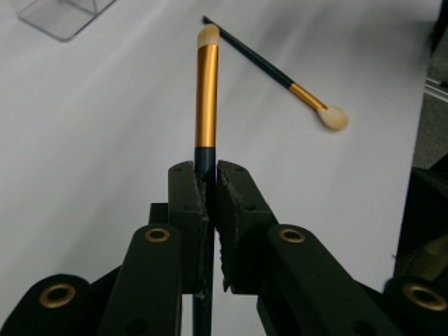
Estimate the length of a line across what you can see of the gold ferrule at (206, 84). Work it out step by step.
Real size ≈ 3.0 cm
Endpoints: (205, 146), (208, 45)
Apparent size = √((208 − 205)² + (146 − 45)²) = 101 px
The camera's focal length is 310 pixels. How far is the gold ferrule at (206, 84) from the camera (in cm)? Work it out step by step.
Distance from the camera = focal length × real size ÷ apparent size = 310 × 3.0 ÷ 101 = 9.2 cm
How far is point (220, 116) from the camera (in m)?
0.245
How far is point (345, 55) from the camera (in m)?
0.289
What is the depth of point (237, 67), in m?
0.269
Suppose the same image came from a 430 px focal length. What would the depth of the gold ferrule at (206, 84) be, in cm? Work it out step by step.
Distance from the camera = focal length × real size ÷ apparent size = 430 × 3.0 ÷ 101 = 12.8 cm
